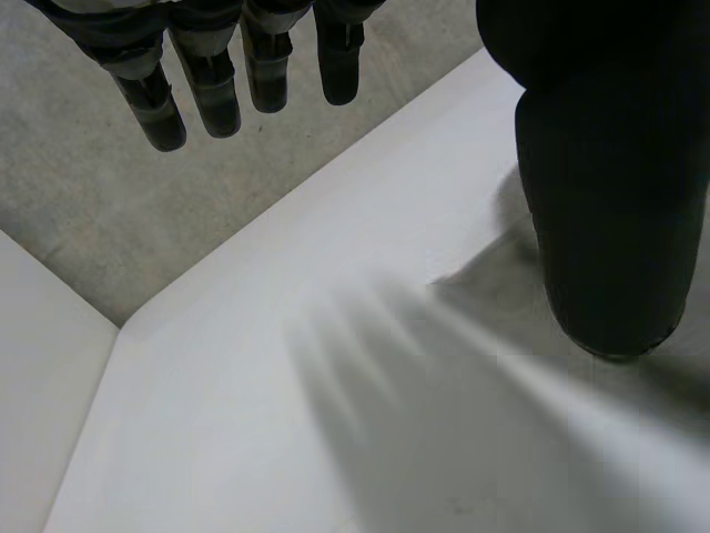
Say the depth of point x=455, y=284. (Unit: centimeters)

about 25.4 cm

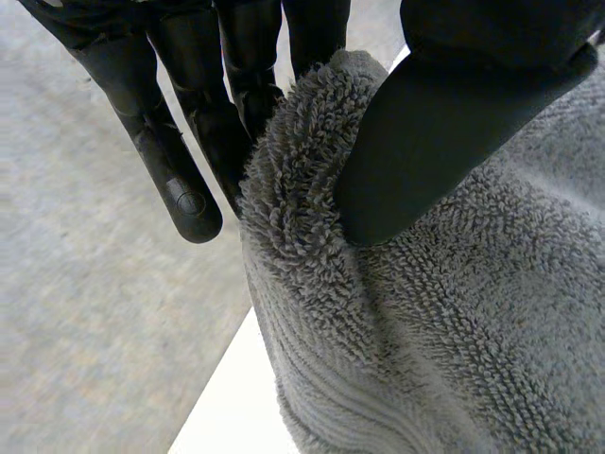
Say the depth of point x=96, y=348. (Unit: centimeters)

about 55.5 cm

